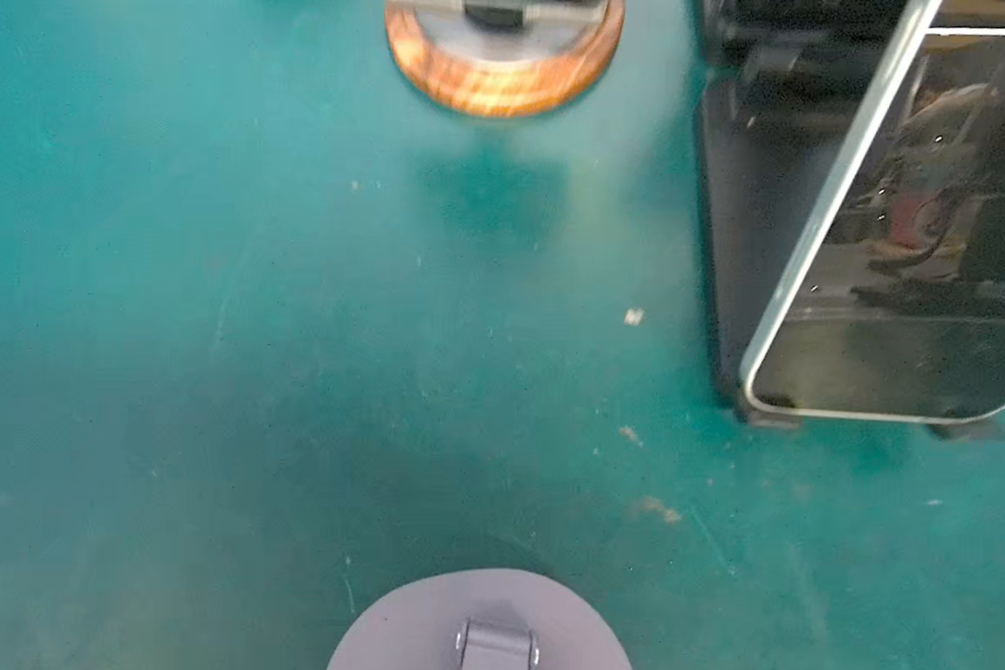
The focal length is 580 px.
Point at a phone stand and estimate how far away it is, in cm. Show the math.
Pixel: (495, 63)
Endpoints: (389, 42), (611, 57)
Size in the image = sqrt((611 - 389)^2 + (57 - 42)^2) = 223 px
Real size: about 8.3 cm
Depth = focal length * real size / size in the image = 580 * 8.3 / 223 = 21.6 cm
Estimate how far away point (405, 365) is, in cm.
19.1
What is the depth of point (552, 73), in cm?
21.1
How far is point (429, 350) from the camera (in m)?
0.192
